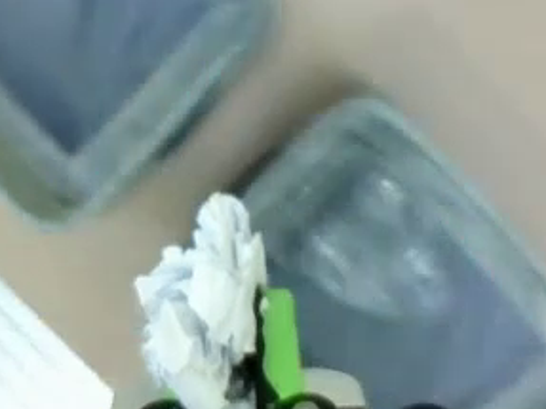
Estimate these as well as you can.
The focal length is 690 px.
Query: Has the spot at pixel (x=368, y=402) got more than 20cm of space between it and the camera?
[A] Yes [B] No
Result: [A] Yes
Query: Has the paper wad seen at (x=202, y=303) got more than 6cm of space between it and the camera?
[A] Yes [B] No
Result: [A] Yes
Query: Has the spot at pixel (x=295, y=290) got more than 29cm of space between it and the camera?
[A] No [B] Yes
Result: [B] Yes
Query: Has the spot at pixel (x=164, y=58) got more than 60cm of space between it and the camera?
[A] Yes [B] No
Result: [B] No
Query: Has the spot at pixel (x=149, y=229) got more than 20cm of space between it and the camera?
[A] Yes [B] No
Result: [A] Yes
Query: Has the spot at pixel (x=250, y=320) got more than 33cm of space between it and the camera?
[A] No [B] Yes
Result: [A] No
